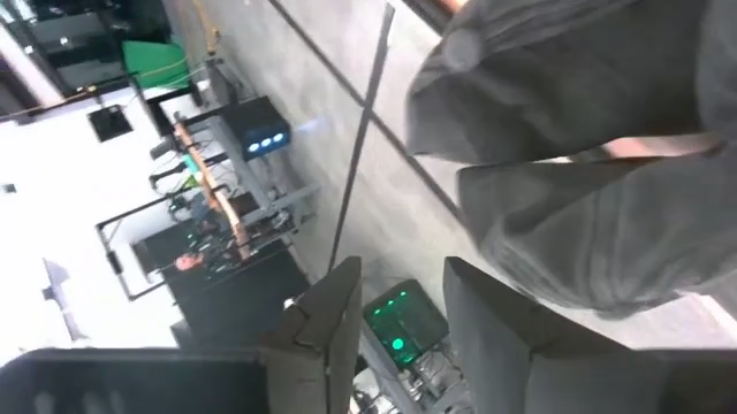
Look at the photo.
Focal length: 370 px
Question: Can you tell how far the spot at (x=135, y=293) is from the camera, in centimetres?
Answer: 340.6

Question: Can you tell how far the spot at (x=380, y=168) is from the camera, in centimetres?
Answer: 245.6

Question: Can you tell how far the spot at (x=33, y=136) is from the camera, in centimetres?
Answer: 362.2

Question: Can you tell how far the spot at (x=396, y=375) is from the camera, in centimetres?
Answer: 254.8

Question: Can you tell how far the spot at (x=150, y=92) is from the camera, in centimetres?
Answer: 418.5

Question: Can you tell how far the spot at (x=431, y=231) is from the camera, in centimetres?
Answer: 231.8

